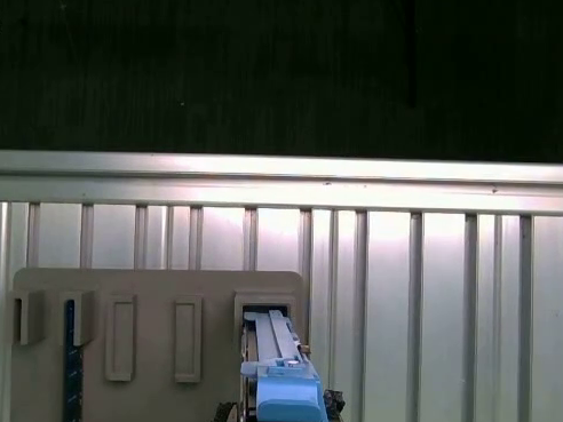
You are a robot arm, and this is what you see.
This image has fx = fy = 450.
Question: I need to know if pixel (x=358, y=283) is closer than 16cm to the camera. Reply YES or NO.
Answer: NO.

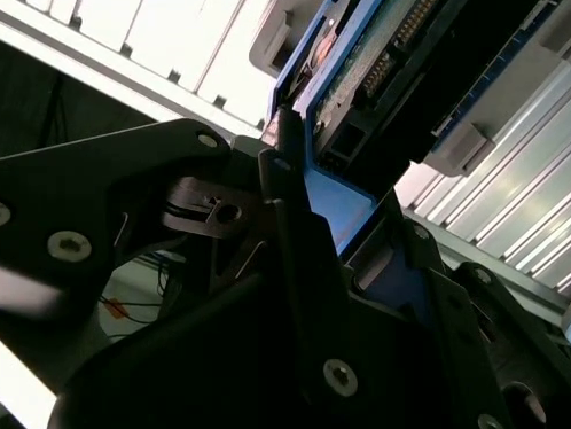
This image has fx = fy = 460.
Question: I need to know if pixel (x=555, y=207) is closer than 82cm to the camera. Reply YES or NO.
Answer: YES.

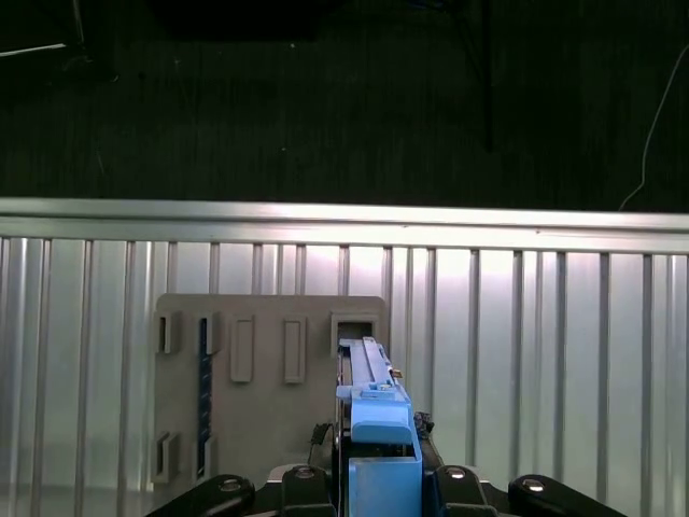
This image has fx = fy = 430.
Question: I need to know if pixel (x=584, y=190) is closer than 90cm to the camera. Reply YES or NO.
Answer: NO.

